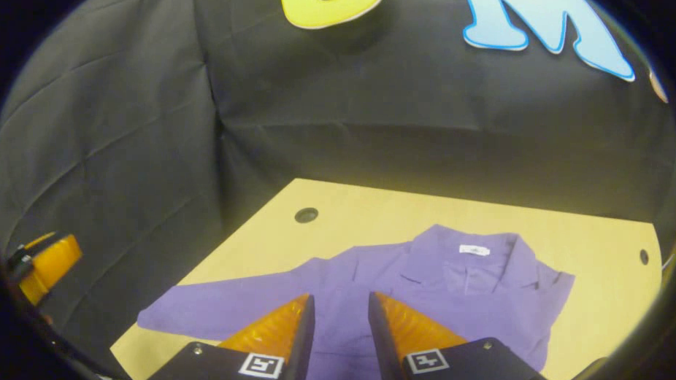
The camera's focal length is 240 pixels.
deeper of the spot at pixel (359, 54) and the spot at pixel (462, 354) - The spot at pixel (359, 54)
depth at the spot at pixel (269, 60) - 48.8cm
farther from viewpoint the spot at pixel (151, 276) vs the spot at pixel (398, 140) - The spot at pixel (151, 276)
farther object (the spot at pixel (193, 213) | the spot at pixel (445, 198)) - The spot at pixel (193, 213)
